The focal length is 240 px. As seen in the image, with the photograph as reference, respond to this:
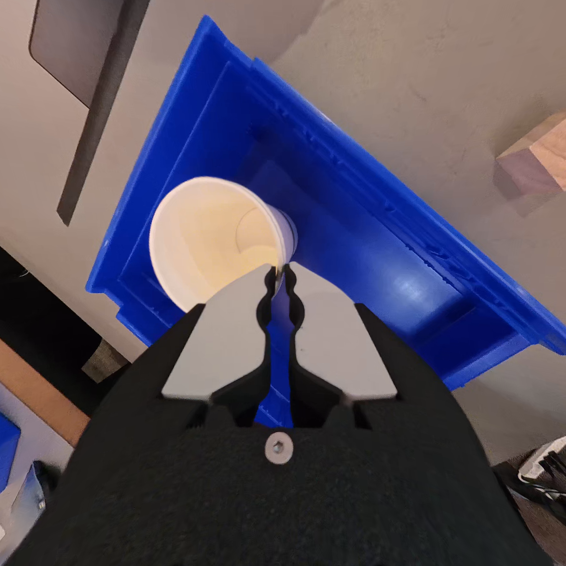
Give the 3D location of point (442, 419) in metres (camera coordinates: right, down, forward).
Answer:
(0.039, 0.033, 0.058)

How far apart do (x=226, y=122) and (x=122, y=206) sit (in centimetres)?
10.2

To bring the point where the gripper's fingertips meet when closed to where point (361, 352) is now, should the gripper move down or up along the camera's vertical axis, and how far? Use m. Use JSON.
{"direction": "down", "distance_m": 0.031}

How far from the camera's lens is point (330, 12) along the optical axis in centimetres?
19.0

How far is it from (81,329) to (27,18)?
459 mm

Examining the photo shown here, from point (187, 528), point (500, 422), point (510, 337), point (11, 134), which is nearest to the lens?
point (187, 528)

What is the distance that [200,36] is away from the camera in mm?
128

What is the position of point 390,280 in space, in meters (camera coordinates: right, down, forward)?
(0.107, -0.002, 0.236)

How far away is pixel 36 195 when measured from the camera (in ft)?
1.056

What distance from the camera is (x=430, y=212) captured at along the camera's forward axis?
123mm

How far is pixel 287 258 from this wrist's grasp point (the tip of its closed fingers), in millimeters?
10

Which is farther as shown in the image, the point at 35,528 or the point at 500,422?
the point at 500,422

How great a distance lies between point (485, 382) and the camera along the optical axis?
241mm

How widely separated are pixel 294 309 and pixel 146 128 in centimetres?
28.1

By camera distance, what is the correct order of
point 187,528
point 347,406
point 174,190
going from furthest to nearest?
point 174,190
point 347,406
point 187,528

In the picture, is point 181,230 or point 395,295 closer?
point 181,230

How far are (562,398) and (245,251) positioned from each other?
32.9 cm

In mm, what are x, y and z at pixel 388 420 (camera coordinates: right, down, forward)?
(25, 33, 57)

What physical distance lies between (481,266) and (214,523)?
0.508ft

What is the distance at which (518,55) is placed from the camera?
0.559ft

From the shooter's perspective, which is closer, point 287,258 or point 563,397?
point 287,258

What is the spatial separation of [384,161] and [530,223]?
129mm

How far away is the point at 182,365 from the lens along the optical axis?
7.0 centimetres

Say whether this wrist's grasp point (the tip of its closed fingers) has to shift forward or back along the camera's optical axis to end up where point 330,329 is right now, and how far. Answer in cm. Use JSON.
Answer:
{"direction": "back", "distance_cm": 6.0}

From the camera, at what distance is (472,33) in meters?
0.173

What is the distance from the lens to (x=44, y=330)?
433 mm

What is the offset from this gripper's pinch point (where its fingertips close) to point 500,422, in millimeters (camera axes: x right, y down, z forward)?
(229, 156, 105)
